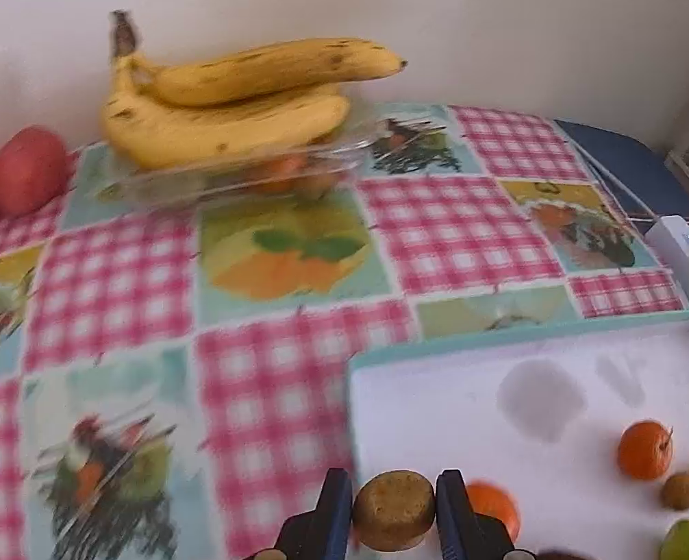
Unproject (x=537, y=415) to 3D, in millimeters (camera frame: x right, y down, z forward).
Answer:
(110, 74, 212)

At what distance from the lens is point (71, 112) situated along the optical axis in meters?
0.334

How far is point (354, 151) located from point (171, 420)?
7.62 inches

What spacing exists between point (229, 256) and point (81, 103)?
0.260 metres

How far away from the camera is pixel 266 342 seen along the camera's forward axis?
0.230 meters

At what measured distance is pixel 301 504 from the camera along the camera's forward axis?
181 millimetres

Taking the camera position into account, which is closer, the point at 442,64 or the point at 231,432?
the point at 231,432

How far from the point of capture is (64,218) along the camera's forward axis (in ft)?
0.974

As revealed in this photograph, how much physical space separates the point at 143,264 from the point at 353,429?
0.180m

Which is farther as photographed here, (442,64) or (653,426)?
(442,64)

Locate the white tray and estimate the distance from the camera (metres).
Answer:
(533,340), 0.223 metres

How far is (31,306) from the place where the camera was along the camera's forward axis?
23.7cm

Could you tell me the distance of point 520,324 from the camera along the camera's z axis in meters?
0.247

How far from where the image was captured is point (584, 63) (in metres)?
0.400

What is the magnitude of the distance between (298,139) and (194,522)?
23.4 cm

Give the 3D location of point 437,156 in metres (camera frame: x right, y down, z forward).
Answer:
(0.080, -0.113, 0.363)

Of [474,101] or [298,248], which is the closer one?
[298,248]

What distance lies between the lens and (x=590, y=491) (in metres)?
0.183

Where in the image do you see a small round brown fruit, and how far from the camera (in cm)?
(394,509), 10.0 cm
